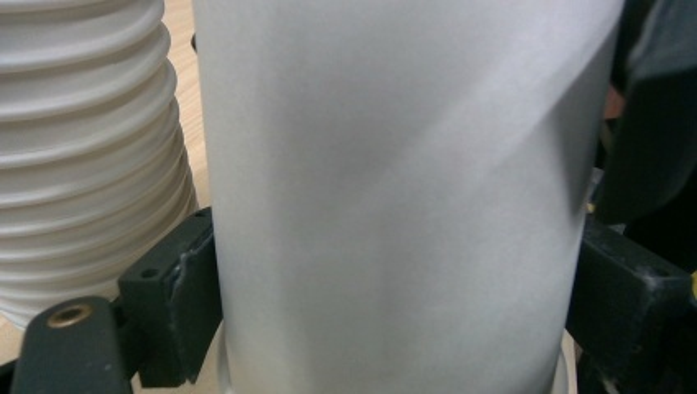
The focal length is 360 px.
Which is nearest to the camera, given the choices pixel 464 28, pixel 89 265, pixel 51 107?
pixel 464 28

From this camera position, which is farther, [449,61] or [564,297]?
[564,297]

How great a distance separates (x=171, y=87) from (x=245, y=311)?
91mm

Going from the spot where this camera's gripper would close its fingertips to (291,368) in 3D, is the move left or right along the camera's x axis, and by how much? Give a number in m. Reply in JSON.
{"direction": "left", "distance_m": 0.020}

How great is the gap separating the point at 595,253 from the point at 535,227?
0.02 m

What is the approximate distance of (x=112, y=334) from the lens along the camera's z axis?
0.06 metres

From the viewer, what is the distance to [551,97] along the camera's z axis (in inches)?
1.88

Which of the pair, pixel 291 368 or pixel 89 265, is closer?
pixel 291 368

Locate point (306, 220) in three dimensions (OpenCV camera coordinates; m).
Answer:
(-0.006, 0.004, 0.054)

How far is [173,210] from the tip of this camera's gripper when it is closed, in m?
0.09

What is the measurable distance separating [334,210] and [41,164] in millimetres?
91

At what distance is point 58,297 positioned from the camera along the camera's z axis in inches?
5.09

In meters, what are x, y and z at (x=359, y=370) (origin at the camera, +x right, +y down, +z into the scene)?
(0.002, 0.030, 0.061)

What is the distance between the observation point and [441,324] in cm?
5.8

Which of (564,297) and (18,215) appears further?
(18,215)

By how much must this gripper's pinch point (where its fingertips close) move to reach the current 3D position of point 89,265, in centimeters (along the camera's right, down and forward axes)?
(-10.1, 1.6, 1.1)

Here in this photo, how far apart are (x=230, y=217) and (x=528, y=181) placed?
0.158 ft

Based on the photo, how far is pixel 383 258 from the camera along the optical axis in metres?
0.05

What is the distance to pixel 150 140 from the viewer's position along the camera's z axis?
11.9 cm

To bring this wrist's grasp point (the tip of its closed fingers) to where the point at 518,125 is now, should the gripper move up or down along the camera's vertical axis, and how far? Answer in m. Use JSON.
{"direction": "up", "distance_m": 0.017}

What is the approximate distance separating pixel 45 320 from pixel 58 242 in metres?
0.07

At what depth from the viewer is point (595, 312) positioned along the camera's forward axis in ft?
0.22

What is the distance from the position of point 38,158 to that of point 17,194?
0.01 meters

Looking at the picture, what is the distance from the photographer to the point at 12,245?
0.11 metres

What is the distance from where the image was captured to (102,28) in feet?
0.29

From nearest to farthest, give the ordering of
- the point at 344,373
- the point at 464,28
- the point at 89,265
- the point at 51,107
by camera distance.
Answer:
1. the point at 464,28
2. the point at 344,373
3. the point at 51,107
4. the point at 89,265

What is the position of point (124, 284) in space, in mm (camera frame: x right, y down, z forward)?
(-40, 16, 63)
